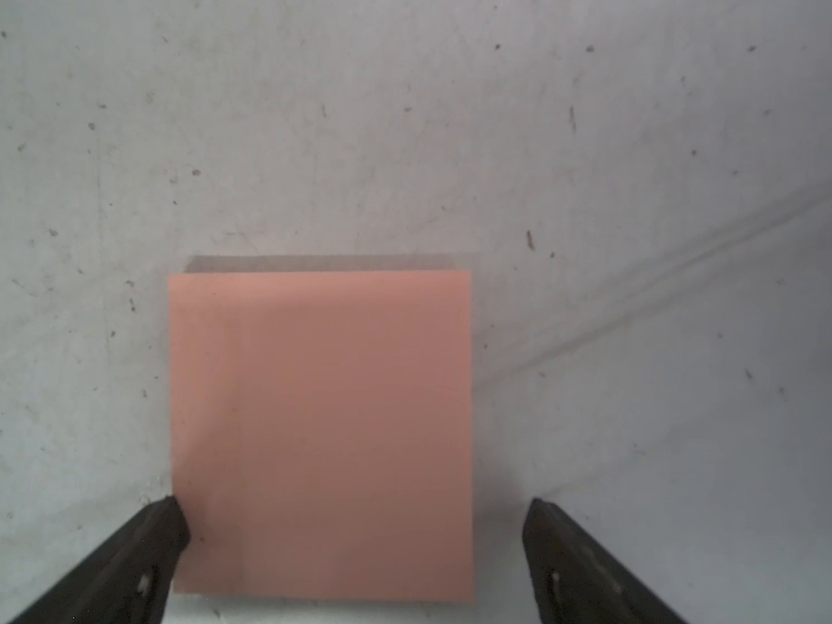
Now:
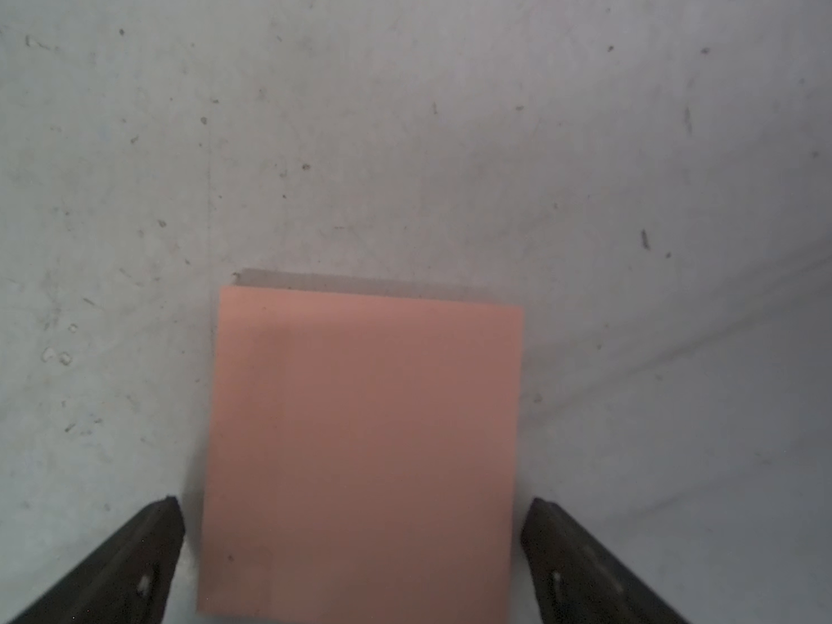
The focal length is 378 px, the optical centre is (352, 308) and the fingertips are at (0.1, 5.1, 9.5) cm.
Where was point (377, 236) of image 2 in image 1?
[268, 241]
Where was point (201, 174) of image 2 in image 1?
[90, 182]
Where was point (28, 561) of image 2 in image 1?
out of view
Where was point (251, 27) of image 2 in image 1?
[137, 27]
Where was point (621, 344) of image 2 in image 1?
[508, 343]
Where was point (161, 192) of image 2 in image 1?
[51, 201]
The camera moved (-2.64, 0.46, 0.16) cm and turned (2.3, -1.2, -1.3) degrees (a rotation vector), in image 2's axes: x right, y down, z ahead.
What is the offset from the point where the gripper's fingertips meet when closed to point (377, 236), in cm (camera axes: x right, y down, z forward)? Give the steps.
Same point in image 1: (268, 241)
Lens distortion: small
Corrected for the turn = (268, 241) rotated by (-2.3, 1.2, 1.3) degrees = (278, 255)
Disparity in x = 278 - 377 = -99 px
Pixels from centre = 278 - 352 = -74 px
Depth = (focal length * move right - pixels from centre * move ahead) / disparity = (378 * (-2.64) - (-74) * 0.16) / (-99) = (-997.92 - (-11.84)) / (-99) = -986.08 / (-99) = 10.0 cm
Right of the camera = (x - centre x) * depth / focal length = (377 - 352) * 10.0 / 378 = 0.7 cm
Down from the camera = (y - centre y) * depth / focal length = (236 - 308) * 10.0 / 378 = -1.9 cm
From the fingertips = (right, down, depth) - fingertips = (0.7, -1.9, 10.0) - (0.1, 5.1, 9.5) = (0.6, -7.0, 0.5) cm
Is that point where the fingertips would close? no
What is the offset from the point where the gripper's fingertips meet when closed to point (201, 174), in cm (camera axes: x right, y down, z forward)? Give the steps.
Same point in image 1: (90, 182)
Lens distortion: small
Corrected for the turn = (90, 182) rotated by (-2.3, 1.2, 1.3) degrees = (107, 195)
Disparity in x = 107 - 201 = -94 px
Pixels from centre = 107 - 352 = -245 px
Depth = (focal length * move right - pixels from centre * move ahead) / disparity = (378 * (-2.64) - (-245) * 0.16) / (-94) = (-997.92 - (-39.2)) / (-94) = -958.72 / (-94) = 10.2 cm
Right of the camera: about -4.1 cm
Down from the camera: about -3.4 cm
From the fingertips = (right, down, depth) - fingertips = (-4.1, -3.4, 10.2) - (0.1, 5.1, 9.5) = (-4.2, -8.5, 0.7) cm
Is that point where the fingertips would close? no
